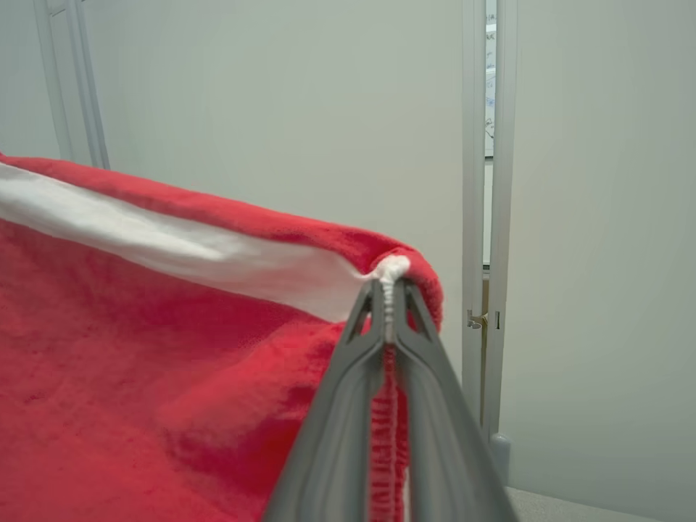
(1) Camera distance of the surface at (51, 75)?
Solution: 907 millimetres.
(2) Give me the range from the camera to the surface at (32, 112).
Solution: 920 millimetres.
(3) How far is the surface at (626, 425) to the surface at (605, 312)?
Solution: 207 millimetres.
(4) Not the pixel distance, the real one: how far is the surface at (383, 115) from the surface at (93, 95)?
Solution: 861 millimetres.
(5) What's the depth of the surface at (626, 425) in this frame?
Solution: 568 millimetres.
